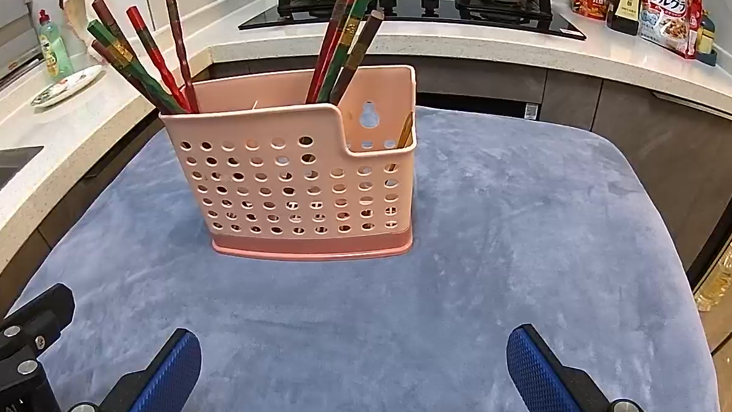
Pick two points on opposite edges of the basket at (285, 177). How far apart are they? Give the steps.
True size: about 15.8 cm
Edge pixels: (286, 72), (296, 259)
Size in pixels = sqrt((296 - 286)^2 + (259 - 72)^2) = 187 px
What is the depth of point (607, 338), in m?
0.246
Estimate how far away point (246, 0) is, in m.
1.017
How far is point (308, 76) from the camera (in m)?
0.278
